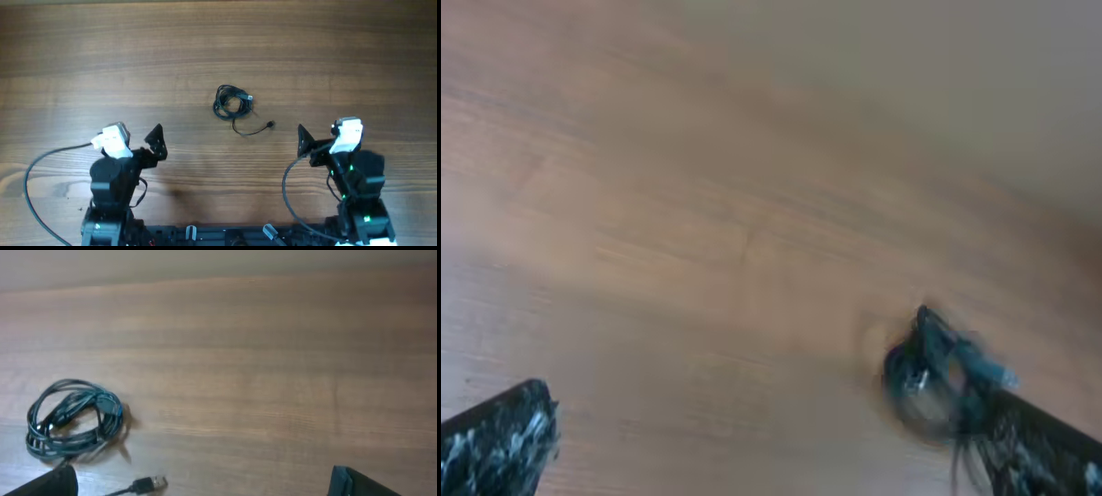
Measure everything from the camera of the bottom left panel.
The loose plug at pixel [153, 483] is how far from the camera in centimeters? Roughly is fine. 26
Less than 20 cm between the lens and the spot at [385, 403]? no
How far away does the coil at pixel [74, 417] sit from the point where this was shot in centimeters? Roughly is fine. 34
Checking: how far is the coil at pixel [74, 417] from the loose plug at pixel [153, 483] in centimeters? Roughly is fine. 15
Depth check: which is nearer the camera, the spot at [120, 374] or the spot at [178, 405]? spot at [178, 405]
The spot at [151, 368] or the spot at [208, 465], which one's closer? spot at [208, 465]
Is the spot at [71, 250] nearer to the camera than the spot at [226, 437], or the other way round? spot at [226, 437]
Measure how far the spot at [385, 403] and the spot at [226, 437] are from each other. Answer in centimeters. Roughly is fine. 18
